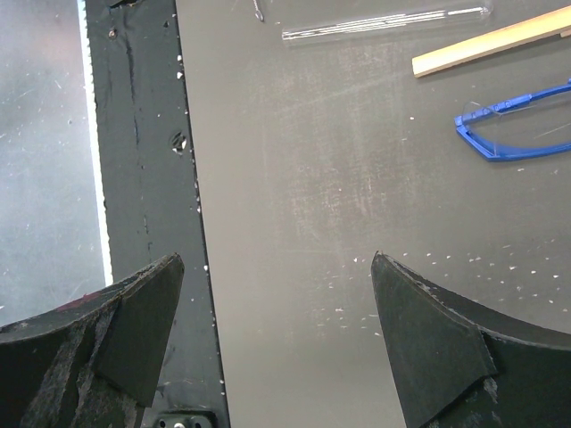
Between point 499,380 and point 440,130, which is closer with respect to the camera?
point 499,380

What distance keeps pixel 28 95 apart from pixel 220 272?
337 millimetres

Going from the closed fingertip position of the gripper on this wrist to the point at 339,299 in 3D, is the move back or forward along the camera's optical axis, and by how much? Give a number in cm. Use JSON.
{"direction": "forward", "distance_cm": 12.2}

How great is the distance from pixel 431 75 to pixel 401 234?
0.115 m

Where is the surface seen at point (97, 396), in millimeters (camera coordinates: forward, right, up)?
(81, -44, -42)

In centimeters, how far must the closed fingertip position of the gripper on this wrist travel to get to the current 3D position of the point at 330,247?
13.1

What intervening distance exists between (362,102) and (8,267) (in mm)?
453

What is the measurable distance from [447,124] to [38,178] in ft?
1.426

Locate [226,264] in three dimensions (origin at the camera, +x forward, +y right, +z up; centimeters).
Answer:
(31.1, -5.3, -4.2)

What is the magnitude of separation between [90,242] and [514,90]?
0.401 meters

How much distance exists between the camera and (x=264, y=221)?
0.975 ft

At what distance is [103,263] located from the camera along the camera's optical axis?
1.190 feet

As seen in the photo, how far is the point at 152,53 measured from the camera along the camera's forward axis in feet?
1.138

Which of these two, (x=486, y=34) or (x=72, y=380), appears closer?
(x=72, y=380)

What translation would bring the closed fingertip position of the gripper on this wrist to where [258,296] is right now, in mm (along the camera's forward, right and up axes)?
(149, -19, -48)

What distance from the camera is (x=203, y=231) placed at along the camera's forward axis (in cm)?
32.2

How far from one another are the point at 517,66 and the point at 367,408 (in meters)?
0.262

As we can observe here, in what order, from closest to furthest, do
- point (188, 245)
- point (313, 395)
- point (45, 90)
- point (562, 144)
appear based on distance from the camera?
point (562, 144) < point (313, 395) < point (188, 245) < point (45, 90)

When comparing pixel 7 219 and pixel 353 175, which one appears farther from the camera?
pixel 7 219

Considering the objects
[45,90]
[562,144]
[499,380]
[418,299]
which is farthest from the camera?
[45,90]

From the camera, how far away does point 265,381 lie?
294 mm

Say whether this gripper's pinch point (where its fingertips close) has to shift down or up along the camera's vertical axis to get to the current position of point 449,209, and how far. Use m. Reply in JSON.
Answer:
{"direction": "up", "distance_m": 0.025}

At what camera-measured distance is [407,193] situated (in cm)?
25.3

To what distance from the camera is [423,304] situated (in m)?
0.098

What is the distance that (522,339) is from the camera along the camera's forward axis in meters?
0.066

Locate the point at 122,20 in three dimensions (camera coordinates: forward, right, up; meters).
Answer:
(0.362, -0.170, 0.205)

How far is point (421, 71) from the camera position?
9.53 inches
